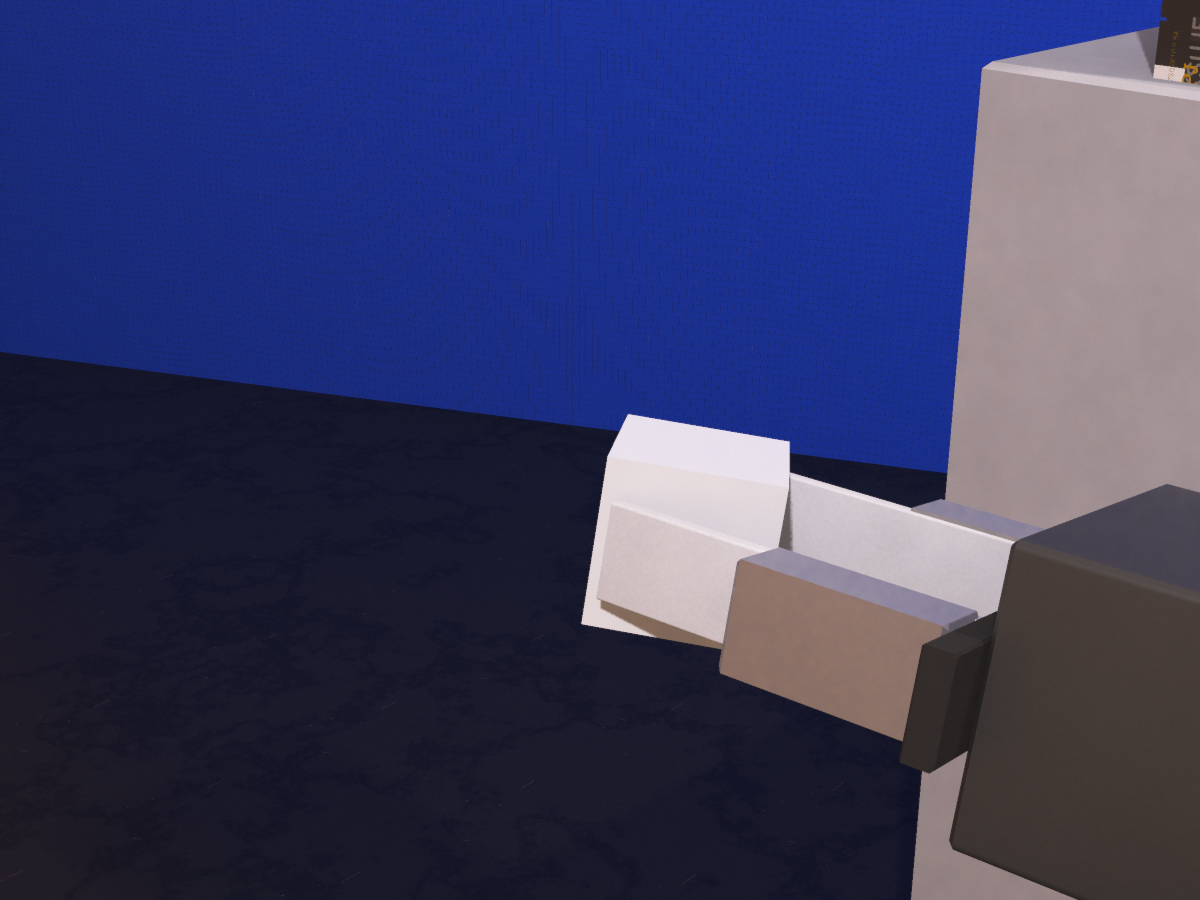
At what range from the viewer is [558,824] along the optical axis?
6.633 feet

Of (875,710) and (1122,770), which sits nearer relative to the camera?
(1122,770)

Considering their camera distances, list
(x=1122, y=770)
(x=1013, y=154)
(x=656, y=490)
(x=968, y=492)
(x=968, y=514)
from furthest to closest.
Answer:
(x=968, y=492)
(x=1013, y=154)
(x=968, y=514)
(x=656, y=490)
(x=1122, y=770)

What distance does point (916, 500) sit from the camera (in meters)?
2.885

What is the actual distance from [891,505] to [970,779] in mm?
88

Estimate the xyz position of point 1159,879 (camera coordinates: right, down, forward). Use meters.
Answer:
(0.085, 0.065, 0.270)

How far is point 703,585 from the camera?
1.053 ft

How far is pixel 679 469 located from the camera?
1.096 ft

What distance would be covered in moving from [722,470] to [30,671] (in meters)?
2.171

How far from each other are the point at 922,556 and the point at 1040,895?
849mm

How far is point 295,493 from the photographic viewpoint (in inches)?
114.09

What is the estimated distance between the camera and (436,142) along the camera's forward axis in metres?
3.080

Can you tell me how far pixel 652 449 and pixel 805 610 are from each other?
6.1 cm

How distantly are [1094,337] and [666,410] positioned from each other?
6.975 ft

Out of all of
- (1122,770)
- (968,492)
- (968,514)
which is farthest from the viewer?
(968,492)

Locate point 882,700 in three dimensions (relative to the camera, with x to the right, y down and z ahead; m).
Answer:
(0.046, 0.041, 0.290)

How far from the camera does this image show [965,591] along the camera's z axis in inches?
13.95

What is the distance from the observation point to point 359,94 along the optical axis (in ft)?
10.154

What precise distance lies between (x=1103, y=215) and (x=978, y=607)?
67.4 centimetres

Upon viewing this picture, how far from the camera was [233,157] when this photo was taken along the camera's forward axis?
126.81 inches

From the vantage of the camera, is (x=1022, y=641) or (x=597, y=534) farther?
(x=597, y=534)

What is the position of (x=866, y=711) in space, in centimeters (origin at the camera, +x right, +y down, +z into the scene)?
(4.4, 4.3, 29.2)

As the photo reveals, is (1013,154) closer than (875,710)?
No
